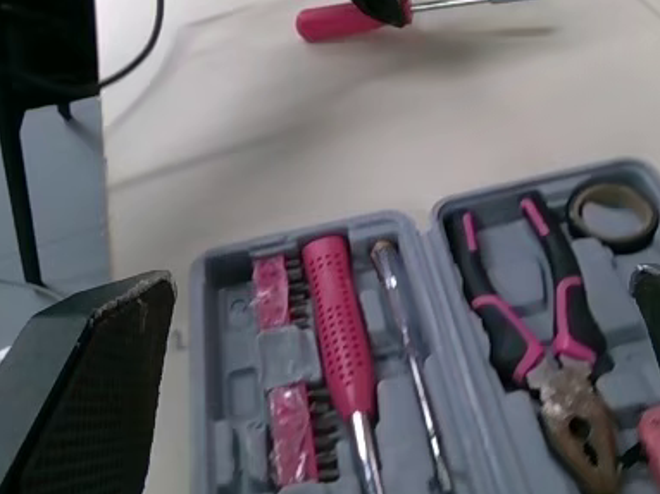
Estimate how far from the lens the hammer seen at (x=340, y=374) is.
303 millimetres or so.
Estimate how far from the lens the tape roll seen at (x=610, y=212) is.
342 millimetres or so.
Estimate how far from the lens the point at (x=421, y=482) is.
268 millimetres or so.
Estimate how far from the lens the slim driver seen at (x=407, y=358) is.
307 millimetres or so.
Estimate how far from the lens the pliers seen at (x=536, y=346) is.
293 millimetres or so.
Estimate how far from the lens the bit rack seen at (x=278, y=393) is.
305 millimetres or so.
